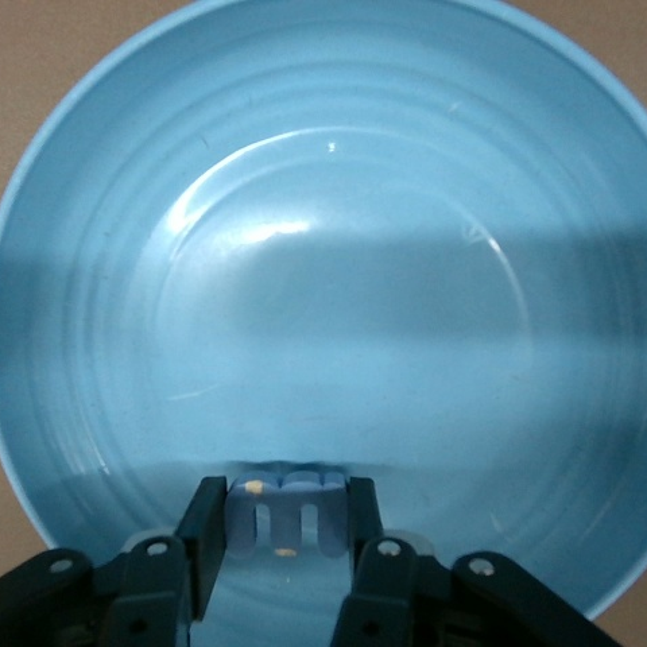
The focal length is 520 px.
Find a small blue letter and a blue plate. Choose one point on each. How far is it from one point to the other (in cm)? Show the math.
Small blue letter: pixel (282, 518), depth ≈ 15.3 cm
Blue plate: pixel (328, 256), depth ≈ 15.6 cm
Gap in the image plane ≈ 7.8 cm
Depth gap = 15.6 - 15.3 = 0.3 cm
Straight-line distance = sqrt(gap in the image plane^2 + depth gap^2) = sqrt(7.8^2 + 0.3^2) = 7.8 cm
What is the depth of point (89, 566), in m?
0.11
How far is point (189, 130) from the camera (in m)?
0.15
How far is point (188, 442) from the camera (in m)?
0.17
